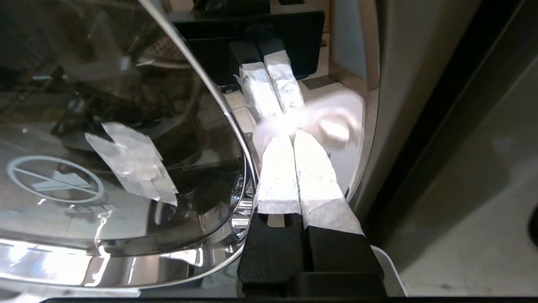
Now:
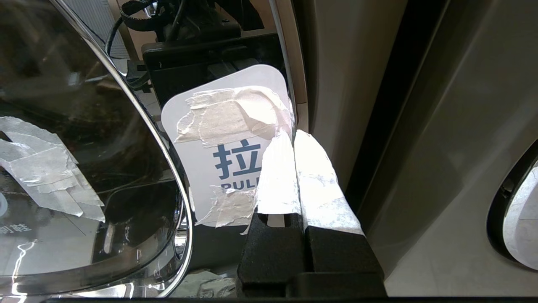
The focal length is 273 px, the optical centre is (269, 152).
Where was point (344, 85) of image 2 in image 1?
[405, 81]
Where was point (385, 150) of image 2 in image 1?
[432, 141]
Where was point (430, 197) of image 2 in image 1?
[473, 189]
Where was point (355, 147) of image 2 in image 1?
[402, 137]
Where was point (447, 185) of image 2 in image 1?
[494, 180]
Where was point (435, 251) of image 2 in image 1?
[468, 238]
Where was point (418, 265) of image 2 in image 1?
[448, 250]
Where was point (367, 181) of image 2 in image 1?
[408, 169]
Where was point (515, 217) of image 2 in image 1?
out of view
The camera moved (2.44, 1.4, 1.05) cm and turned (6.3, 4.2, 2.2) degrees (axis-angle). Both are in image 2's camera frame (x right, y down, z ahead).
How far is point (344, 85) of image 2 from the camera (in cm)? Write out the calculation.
In image 1: (405, 81)
Lens distortion: small
Without the rotation = (405, 81) rotated by (-6.3, -4.2, -2.2) degrees = (376, 110)
Parallax in x = 376 - 344 = 32 px
Pixels from centre = 376 - 269 = 107 px
Depth = (focal length * move right - pixels from centre * move ahead) / parallax = (273 * 2.44 - 107 * 1.05) / 32 = (666.12 - 112.35) / 32 = 553.77 / 32 = 17.3 cm
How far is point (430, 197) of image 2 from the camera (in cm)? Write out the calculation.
In image 1: (473, 189)
Lens distortion: small
Without the rotation = (473, 189) rotated by (-6.3, -4.2, -2.2) degrees = (449, 210)
Parallax in x = 449 - 430 = 19 px
Pixels from centre = 449 - 269 = 180 px
Depth = (focal length * move right - pixels from centre * move ahead) / parallax = (273 * 2.44 - 180 * 1.05) / 19 = (666.12 - 189) / 19 = 477.12 / 19 = 25.1 cm
